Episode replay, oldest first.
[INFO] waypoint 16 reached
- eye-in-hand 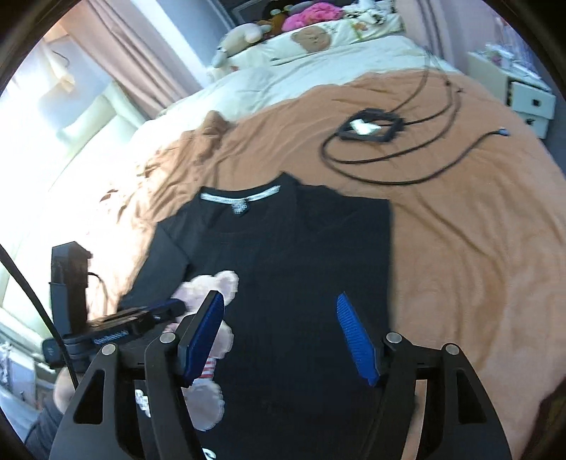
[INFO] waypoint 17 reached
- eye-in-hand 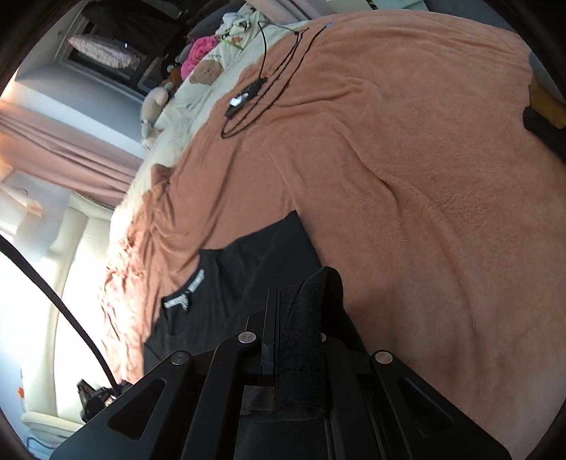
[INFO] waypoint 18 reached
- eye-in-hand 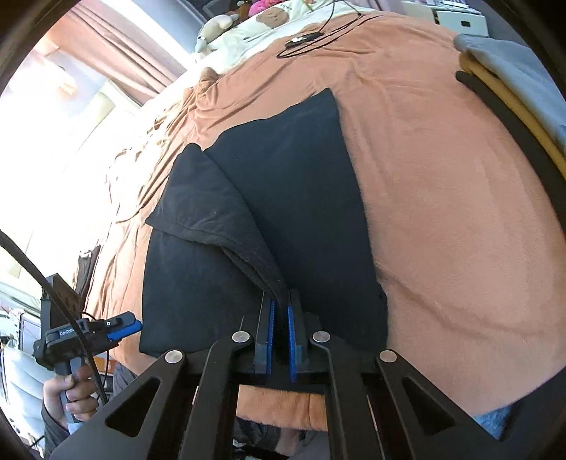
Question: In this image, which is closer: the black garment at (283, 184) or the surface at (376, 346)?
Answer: surface at (376, 346)

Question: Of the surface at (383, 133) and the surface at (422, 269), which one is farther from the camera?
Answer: surface at (383, 133)

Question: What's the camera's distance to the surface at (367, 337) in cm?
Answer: 13.3

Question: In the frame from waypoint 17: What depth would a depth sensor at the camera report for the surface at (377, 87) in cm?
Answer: 20.7

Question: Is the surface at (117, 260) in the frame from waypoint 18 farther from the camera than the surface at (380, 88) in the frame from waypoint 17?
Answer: Yes

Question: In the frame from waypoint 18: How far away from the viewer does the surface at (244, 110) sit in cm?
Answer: 43.3

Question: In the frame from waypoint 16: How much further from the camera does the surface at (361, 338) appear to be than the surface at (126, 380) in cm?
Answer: 2.5

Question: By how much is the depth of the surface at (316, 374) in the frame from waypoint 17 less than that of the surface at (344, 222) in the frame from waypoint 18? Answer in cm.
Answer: 11.4

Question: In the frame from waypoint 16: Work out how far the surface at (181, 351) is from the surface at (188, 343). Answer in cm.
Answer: 0.5

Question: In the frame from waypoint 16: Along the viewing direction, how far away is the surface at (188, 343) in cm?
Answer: 7.2

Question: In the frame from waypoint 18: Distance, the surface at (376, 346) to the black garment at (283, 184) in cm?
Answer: 17.5

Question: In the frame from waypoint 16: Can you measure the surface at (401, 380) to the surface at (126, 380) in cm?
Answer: 9.5

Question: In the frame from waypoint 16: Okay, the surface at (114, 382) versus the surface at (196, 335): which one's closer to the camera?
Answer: surface at (114, 382)

